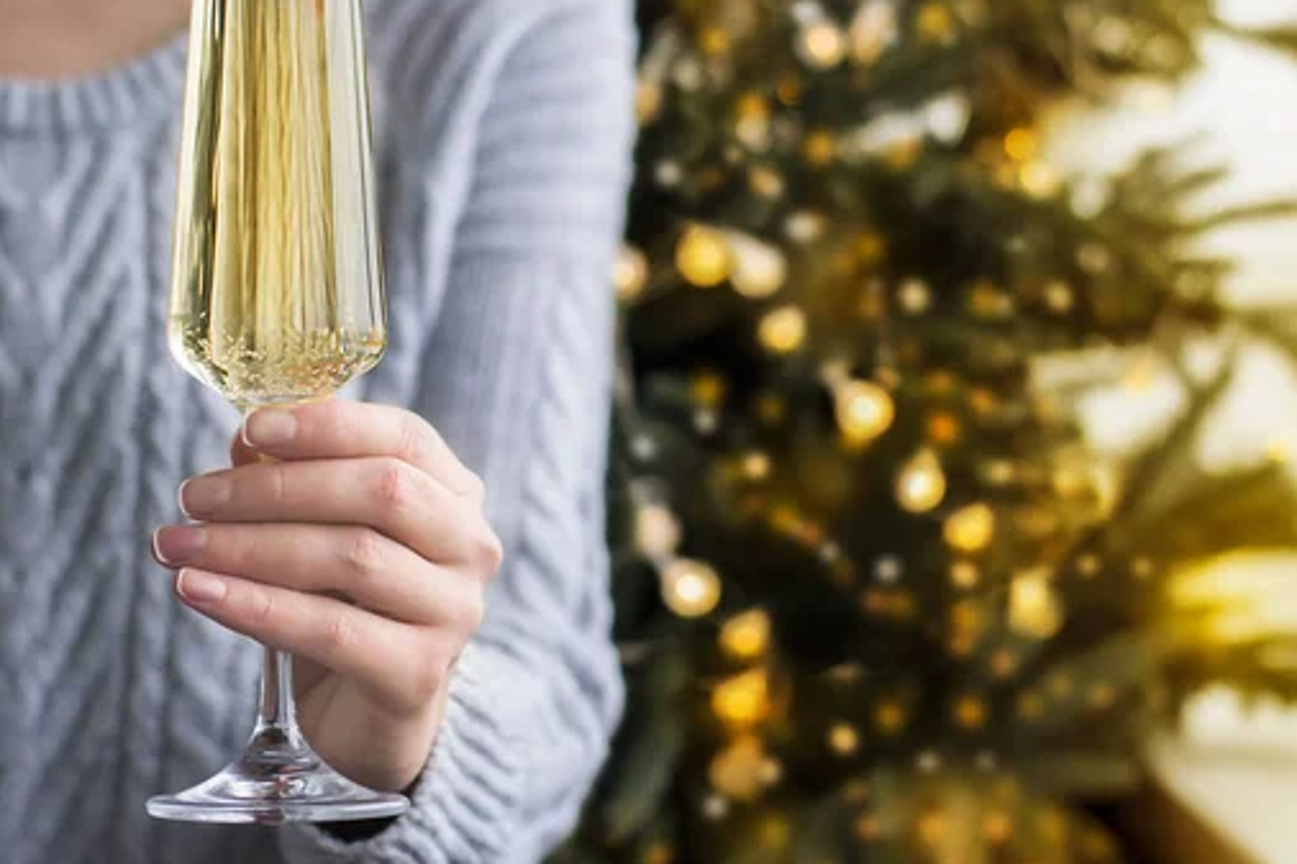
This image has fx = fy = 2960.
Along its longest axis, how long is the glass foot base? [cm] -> roughly 6.4cm
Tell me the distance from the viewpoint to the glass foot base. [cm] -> roughly 73.9cm
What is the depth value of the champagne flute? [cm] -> roughly 73.8cm
